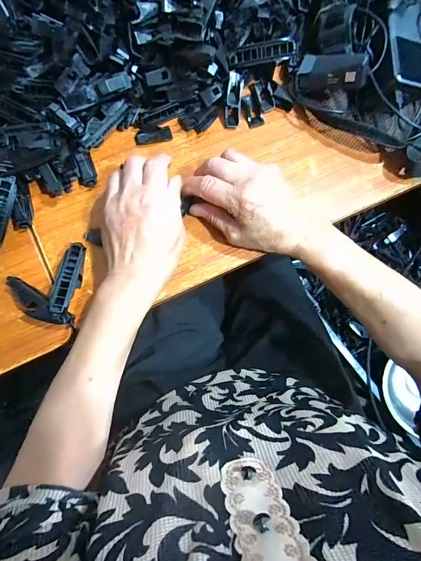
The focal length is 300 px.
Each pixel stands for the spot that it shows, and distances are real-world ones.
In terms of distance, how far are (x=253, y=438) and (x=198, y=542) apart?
0.293 feet

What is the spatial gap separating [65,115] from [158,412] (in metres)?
0.327

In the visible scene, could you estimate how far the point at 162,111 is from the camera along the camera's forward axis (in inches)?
13.77

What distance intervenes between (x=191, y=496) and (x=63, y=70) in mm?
390

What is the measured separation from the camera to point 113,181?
0.975 ft

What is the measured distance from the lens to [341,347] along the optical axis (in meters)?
0.644

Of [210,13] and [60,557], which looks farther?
[210,13]

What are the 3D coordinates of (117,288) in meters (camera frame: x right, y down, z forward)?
(-0.086, 0.007, 0.279)

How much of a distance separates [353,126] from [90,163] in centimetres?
30.8

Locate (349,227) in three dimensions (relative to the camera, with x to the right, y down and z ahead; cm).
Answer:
(32.3, -12.3, 69.8)

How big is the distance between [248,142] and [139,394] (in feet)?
1.185

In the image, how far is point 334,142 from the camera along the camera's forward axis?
1.250 feet

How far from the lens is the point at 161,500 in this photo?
21.1 centimetres

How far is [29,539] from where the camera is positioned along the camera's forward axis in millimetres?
218

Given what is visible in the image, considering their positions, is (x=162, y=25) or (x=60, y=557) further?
(x=162, y=25)

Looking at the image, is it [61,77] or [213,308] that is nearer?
[61,77]

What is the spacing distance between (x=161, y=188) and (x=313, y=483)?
0.885ft

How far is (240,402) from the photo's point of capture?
0.318 metres

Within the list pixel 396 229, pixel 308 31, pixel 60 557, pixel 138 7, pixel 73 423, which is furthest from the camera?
pixel 396 229

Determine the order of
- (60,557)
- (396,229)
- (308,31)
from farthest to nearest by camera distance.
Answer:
(396,229) > (308,31) > (60,557)

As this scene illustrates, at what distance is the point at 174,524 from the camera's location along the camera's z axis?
195 mm

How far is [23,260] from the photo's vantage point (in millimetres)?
332

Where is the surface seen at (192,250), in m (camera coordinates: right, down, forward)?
(-0.021, -0.034, 0.345)
